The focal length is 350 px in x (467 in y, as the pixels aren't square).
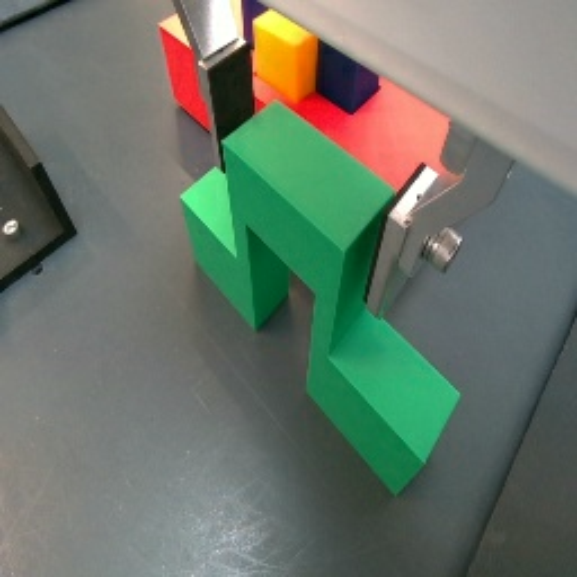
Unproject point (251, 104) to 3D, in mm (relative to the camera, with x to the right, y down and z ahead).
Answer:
(-14, -65, 165)

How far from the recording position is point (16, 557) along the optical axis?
162 mm

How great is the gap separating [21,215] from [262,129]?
211 millimetres

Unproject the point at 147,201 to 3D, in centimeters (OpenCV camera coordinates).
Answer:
(-10.1, -4.9, 26.4)

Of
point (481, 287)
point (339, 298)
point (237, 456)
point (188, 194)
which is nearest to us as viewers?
point (339, 298)

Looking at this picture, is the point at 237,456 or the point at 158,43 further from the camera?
the point at 158,43

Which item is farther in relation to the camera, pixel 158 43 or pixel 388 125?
pixel 158 43

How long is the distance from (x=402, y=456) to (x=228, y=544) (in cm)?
8.6

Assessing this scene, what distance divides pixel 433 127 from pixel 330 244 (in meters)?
0.137

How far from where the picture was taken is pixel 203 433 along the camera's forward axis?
18.7 cm

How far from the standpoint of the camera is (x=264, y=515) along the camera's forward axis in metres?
0.170

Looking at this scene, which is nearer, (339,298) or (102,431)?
(339,298)

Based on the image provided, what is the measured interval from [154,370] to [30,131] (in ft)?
0.731

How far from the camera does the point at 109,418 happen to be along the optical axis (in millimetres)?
191

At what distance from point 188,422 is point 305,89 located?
0.169 meters

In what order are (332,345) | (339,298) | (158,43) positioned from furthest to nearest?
(158,43), (332,345), (339,298)

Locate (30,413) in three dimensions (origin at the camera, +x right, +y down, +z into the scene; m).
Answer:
(-0.139, 0.052, 0.192)

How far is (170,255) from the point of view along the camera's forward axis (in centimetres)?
24.0

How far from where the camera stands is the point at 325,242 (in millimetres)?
117

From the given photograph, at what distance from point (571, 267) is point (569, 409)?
0.329 feet

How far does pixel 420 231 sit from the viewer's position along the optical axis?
0.110m

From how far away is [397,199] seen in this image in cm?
11.6

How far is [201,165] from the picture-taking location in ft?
0.921
